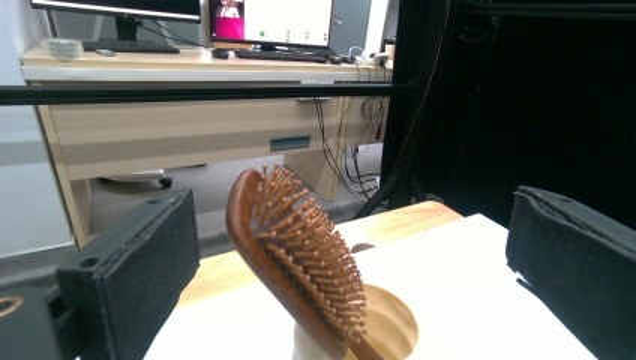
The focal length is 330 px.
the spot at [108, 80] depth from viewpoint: 105 centimeters.
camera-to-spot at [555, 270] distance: 8 centimeters.
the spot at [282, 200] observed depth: 18 centimeters.
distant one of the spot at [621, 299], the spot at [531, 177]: The spot at [531, 177].
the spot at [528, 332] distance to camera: 37 centimeters.
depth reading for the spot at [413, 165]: 149 centimeters.
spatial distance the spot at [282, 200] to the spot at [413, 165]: 139 centimeters.
